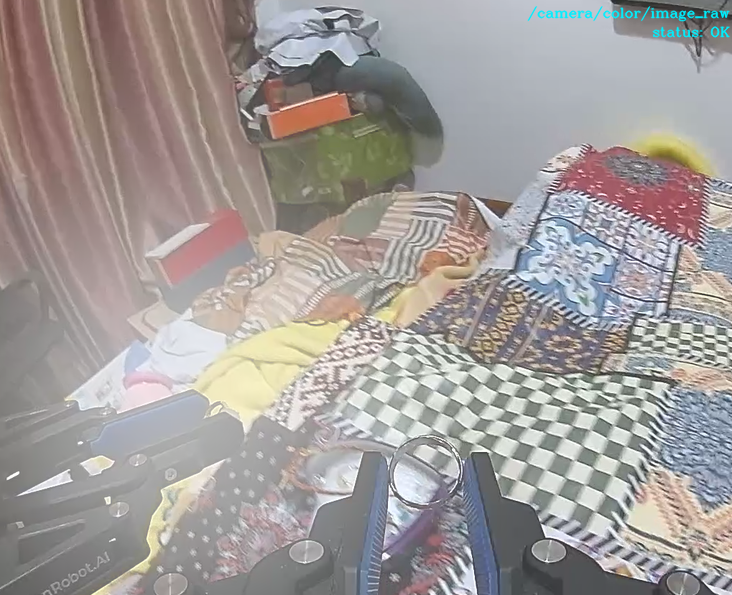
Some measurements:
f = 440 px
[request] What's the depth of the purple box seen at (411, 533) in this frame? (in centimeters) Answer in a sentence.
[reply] I'd say 25.0 centimeters.
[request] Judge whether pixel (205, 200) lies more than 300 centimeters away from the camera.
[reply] no
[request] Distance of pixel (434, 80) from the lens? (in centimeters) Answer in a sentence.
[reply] The camera is 155.2 centimeters from pixel (434, 80).
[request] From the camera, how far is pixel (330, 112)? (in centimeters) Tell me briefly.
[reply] Looks like 143.1 centimeters.
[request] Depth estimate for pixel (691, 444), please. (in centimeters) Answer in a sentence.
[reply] Pixel (691, 444) sits about 24.9 centimeters away.
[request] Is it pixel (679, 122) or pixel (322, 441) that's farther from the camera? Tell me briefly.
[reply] pixel (679, 122)
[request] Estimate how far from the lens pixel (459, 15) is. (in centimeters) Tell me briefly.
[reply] Somewhere near 132.9 centimeters.
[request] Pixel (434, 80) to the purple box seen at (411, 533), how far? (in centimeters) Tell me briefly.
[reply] Estimated: 165.0 centimeters.
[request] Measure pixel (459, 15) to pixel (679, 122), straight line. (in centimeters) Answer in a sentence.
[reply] That's roughly 82.4 centimeters.
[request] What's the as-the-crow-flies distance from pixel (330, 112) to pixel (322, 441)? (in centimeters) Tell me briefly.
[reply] About 132.5 centimeters.
